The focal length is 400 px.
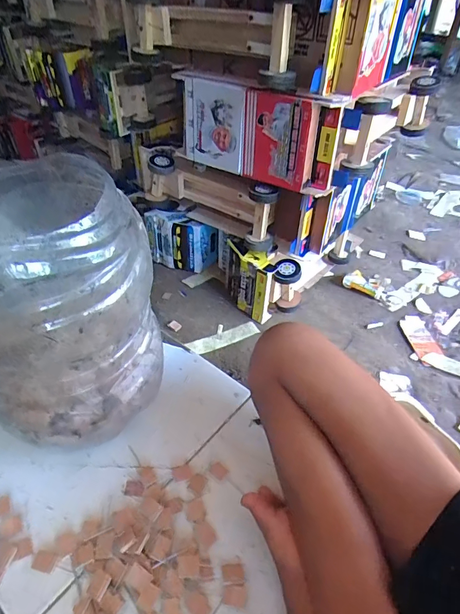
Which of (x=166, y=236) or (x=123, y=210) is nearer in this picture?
(x=123, y=210)

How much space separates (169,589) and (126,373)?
9.45 inches

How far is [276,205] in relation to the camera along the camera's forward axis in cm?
79.7

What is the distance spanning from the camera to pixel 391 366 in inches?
33.10

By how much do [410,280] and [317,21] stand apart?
2.236 ft

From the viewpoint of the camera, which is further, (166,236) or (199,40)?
(166,236)

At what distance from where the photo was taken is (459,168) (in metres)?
1.539

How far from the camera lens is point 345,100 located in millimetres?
637

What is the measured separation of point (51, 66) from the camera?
3.377 ft

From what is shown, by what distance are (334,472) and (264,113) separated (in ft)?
1.919

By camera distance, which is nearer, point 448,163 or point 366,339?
point 366,339

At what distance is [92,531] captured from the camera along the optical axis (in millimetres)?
473

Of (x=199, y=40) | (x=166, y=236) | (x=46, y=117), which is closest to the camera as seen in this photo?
(x=199, y=40)

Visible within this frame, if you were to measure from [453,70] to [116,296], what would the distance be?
2549mm

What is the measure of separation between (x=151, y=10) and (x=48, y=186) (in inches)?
17.88

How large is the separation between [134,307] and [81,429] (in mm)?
175

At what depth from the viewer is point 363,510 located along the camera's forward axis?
40.7 cm

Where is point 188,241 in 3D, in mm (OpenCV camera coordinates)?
(-105, -162, 996)

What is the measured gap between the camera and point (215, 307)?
37.35 inches

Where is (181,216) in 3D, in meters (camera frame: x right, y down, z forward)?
(-0.121, -0.227, 0.999)

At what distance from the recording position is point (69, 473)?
53.1 centimetres

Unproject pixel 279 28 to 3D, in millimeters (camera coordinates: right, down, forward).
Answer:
(75, -425, 613)

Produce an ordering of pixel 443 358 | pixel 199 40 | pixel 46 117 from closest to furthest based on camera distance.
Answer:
pixel 199 40
pixel 443 358
pixel 46 117
